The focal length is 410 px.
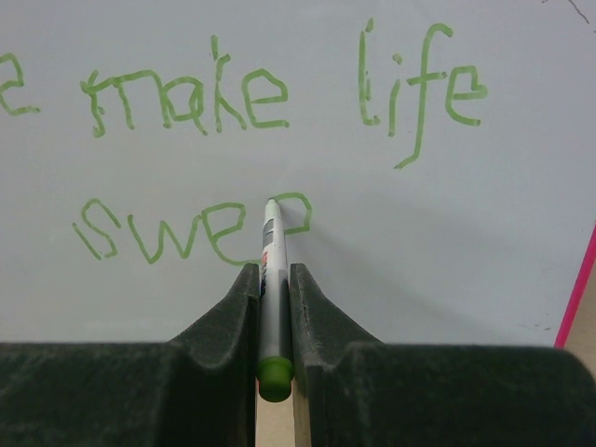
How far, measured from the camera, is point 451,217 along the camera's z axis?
0.217 metres

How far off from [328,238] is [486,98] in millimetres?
104

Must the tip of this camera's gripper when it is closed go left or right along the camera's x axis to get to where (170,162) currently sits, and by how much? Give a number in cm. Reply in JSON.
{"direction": "left", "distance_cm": 6.1}

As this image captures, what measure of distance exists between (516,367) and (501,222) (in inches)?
8.01

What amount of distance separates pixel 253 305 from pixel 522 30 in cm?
17.1

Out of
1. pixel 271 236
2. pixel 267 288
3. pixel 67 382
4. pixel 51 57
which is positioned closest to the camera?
pixel 67 382

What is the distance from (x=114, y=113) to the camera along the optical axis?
0.207m

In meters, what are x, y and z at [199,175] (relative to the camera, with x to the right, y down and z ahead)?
(-0.053, -0.026, 0.218)

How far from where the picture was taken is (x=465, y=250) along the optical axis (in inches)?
8.85

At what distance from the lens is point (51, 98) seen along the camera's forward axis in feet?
0.677

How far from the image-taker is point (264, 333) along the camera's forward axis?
104 millimetres

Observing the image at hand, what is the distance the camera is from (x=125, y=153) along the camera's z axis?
8.47 inches

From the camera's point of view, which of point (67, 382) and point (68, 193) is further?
point (68, 193)

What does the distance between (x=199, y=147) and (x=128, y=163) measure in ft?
0.139

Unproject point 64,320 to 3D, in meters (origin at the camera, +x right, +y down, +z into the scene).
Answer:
(-0.158, 0.066, 0.264)

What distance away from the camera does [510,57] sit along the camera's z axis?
0.607ft

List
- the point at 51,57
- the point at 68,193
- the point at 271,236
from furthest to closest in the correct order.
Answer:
the point at 68,193 > the point at 51,57 > the point at 271,236

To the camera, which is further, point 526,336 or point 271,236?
point 526,336

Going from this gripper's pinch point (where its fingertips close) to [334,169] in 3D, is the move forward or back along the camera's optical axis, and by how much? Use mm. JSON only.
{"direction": "forward", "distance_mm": 62}

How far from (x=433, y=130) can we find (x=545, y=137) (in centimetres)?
5.3

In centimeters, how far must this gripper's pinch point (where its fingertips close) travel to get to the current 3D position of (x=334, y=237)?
8.3

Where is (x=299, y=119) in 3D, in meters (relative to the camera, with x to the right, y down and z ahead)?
(0.000, -0.052, 0.202)

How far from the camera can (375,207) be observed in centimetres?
21.8

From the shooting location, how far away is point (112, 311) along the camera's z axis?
0.258 metres

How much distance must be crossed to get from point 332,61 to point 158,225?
0.427ft

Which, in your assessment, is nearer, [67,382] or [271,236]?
[67,382]

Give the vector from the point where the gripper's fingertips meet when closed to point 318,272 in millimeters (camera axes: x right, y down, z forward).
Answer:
(20, 11, 87)
